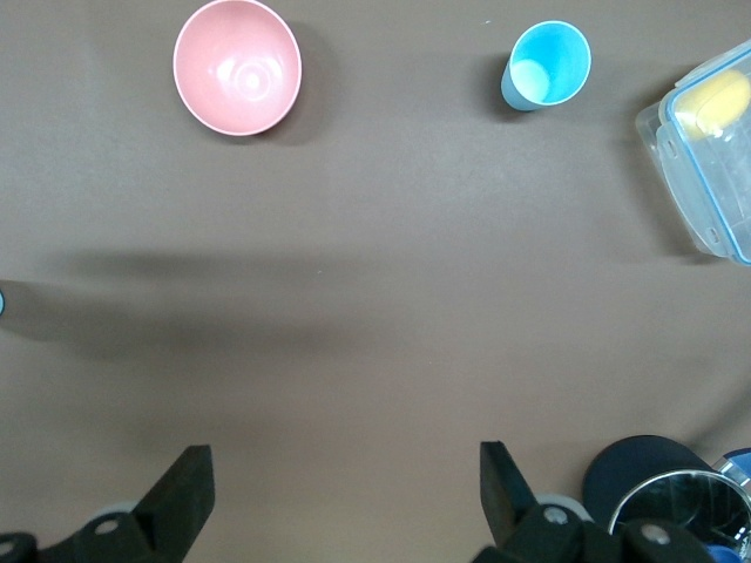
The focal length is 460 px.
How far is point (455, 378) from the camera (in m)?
0.569
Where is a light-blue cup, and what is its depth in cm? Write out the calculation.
Pixel: (548, 65)
Edges: (510, 54), (584, 82)
Size in pixels = √((584 - 510)² + (82 - 54)²) = 79 px
Physical size ≈ 8.3 cm
Depth = focal length × physical size / size in pixels = 460 × 8.3 / 79 = 48.3 cm
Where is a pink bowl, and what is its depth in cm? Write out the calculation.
Pixel: (236, 63)
Edges: (174, 68), (300, 68)
Size in pixels = 300 - 174 = 126 px
Physical size ≈ 13.1 cm
Depth = focal length × physical size / size in pixels = 460 × 13.1 / 126 = 47.8 cm
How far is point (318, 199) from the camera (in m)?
0.534
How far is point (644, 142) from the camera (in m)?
0.510
